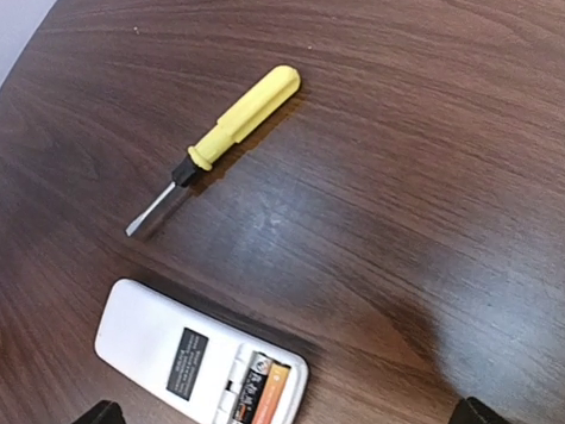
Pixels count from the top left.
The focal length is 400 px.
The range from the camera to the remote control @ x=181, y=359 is 7.8 inches.
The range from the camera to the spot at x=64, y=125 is 13.7 inches.
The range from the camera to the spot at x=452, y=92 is 8.0 inches.
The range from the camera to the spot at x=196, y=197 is 9.8 inches.
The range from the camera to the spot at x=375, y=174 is 8.1 inches.
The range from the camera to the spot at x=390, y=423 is 6.5 inches.
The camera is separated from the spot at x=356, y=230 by 7.9 inches.
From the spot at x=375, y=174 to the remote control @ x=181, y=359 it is 5.5 inches.
